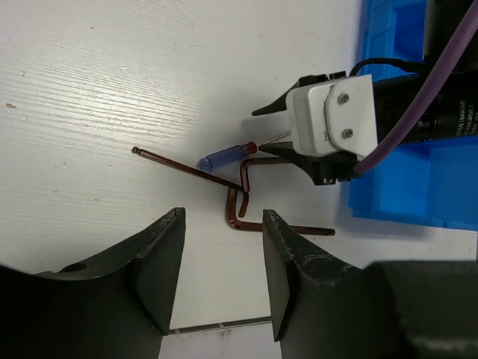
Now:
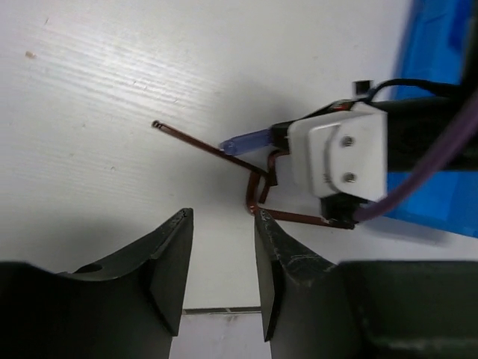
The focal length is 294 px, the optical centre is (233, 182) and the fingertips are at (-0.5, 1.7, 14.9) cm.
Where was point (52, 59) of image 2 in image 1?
[30, 107]
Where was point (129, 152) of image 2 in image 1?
[110, 183]
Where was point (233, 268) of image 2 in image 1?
[221, 283]
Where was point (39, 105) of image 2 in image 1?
[21, 150]
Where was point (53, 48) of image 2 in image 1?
[31, 97]
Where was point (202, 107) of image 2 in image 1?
[175, 135]
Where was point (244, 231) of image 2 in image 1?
[228, 246]
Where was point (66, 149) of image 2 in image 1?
[50, 187]
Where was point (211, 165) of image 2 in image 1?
[191, 186]
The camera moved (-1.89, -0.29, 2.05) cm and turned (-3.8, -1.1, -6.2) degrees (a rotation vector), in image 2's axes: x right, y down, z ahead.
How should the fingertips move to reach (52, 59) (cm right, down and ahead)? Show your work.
In image 1: (30, 107)
Lens distortion: small
With the camera's turn undone = (30, 107) rotated by (3.8, 1.1, 6.2) degrees = (44, 65)
Shift in x = 44 - 52 = -8 px, too small to triangulate
Depth by eye ≈ 22.9 cm
Right of the camera ≈ -14.3 cm
Down from the camera ≈ -9.7 cm
Offset = (right, down, depth) - fingertips = (-14.3, -9.7, 22.9) - (-0.5, 1.7, 14.9) = (-13.8, -11.4, 8.0) cm
Would closing now pinch that exact spot? no
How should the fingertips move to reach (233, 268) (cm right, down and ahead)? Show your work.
In image 1: (221, 283)
Lens distortion: small
With the camera's turn undone = (221, 283) rotated by (3.8, 1.1, 6.2) degrees = (217, 260)
Shift in x = 217 - 233 = -16 px
Pixels from centre = 217 - 233 = -16 px
Depth = (focal length * move right - pixels from centre * move ahead) / shift = (294 * (-1.89) - (-16) * 2.05) / (-16) = (-555.66 - (-32.8)) / (-16) = -522.86 / (-16) = 32.7 cm
Right of the camera = (x - centre x) * depth / focal length = (233 - 233) * 32.7 / 294 = 0.0 cm
Down from the camera = (y - centre y) * depth / focal length = (268 - 182) * 32.7 / 294 = 9.6 cm
Offset = (right, down, depth) - fingertips = (0.0, 9.6, 32.7) - (-0.5, 1.7, 14.9) = (0.5, 7.9, 17.8) cm
Would closing now pinch that exact spot? no
